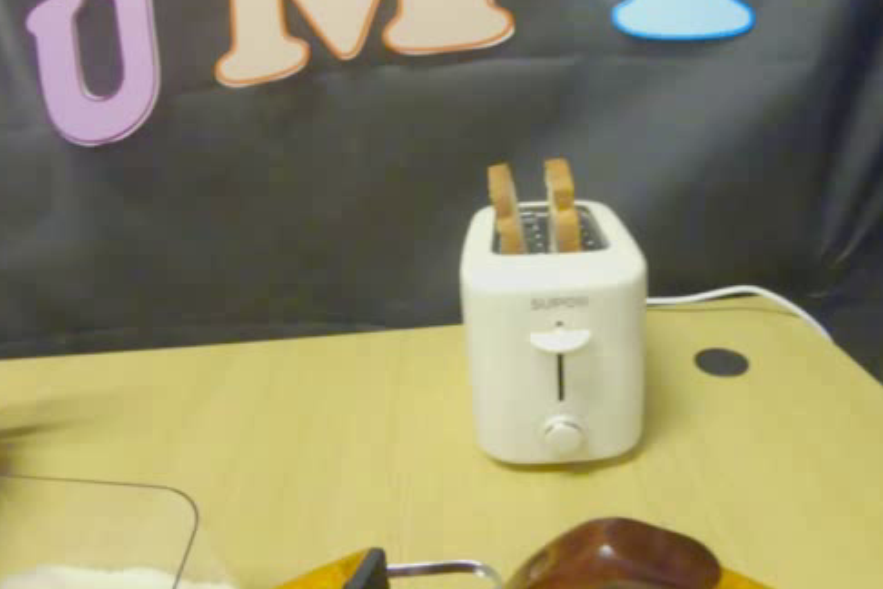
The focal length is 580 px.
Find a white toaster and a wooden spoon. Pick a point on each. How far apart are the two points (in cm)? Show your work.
White toaster: at (551, 306), depth ≈ 35.7 cm
Wooden spoon: at (615, 569), depth ≈ 10.4 cm
Gap across the image ≈ 6.8 cm
Depth gap = 35.7 − 10.4 = 25.3 cm
Distance = √(gap across the image² + depth gap²) = √(6.8² + 25.3²) = 26.2 cm
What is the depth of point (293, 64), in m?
0.58
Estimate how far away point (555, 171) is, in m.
0.44
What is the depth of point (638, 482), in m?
0.40
